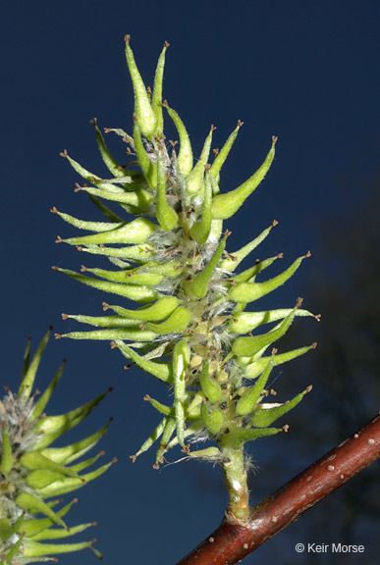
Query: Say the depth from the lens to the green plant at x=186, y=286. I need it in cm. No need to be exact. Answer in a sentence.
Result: From the lens, the green plant at x=186, y=286 is about 7cm away.
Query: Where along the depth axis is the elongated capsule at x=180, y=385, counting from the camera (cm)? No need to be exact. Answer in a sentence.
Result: The range from the camera to the elongated capsule at x=180, y=385 is 7cm.
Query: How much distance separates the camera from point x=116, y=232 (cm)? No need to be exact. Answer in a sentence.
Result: In camera coordinates, point x=116, y=232 has a depth of 7cm.
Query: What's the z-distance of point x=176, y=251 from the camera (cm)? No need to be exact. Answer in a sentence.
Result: Point x=176, y=251 sits 7cm from the camera.
